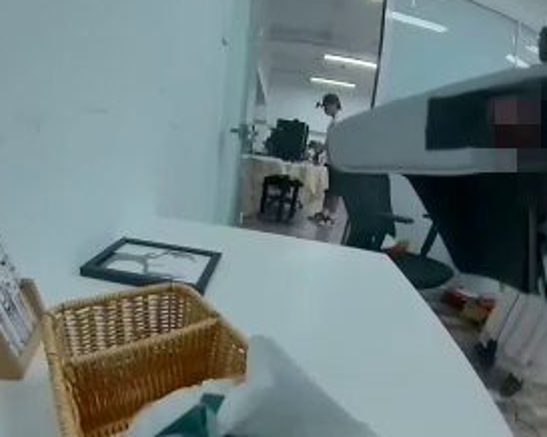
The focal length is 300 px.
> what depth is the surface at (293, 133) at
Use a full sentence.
From where the picture was taken, the surface at (293, 133) is about 3.34 metres away.
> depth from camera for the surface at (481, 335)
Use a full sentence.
The range from the camera to the surface at (481, 335) is 2.09 metres.
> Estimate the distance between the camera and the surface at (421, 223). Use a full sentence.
The distance between the lens and the surface at (421, 223) is 2.27 metres.
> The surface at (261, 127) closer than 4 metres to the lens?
Yes.
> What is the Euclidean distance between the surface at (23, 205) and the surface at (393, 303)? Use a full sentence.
The real-world distance between the surface at (23, 205) and the surface at (393, 303) is approximately 0.56 metres.
